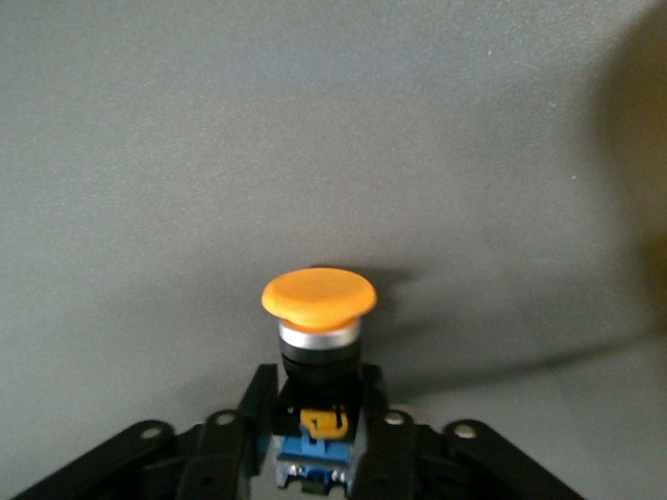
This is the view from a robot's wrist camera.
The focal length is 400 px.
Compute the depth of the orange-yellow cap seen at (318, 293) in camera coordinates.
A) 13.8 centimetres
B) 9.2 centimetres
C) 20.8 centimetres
A
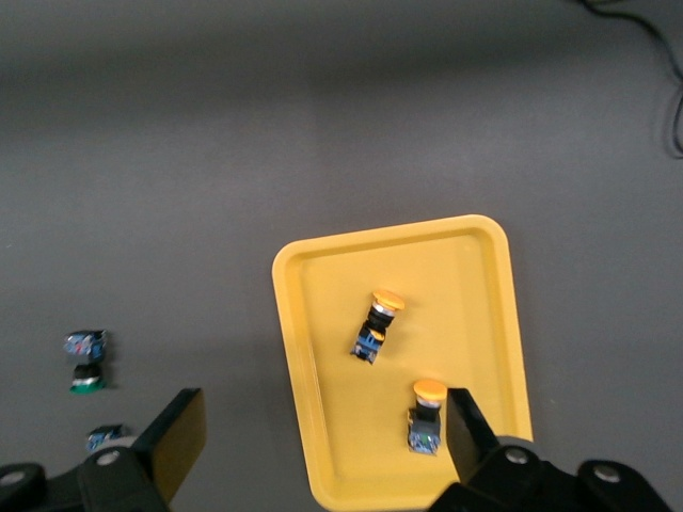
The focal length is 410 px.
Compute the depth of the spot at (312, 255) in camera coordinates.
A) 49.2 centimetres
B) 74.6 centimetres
A
